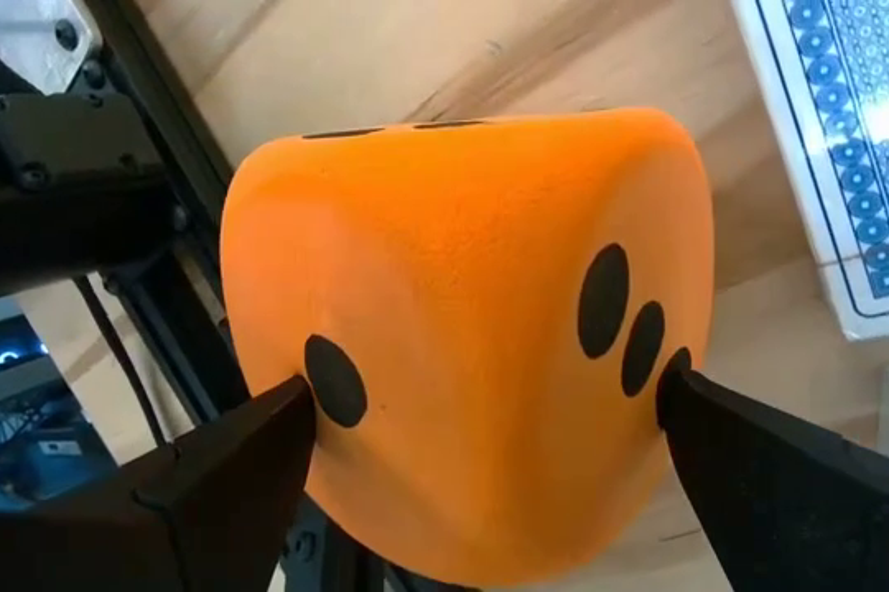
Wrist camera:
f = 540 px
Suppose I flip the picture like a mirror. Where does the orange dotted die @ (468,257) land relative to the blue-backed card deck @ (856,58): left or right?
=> right
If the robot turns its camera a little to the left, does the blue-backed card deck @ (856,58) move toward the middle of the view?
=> no
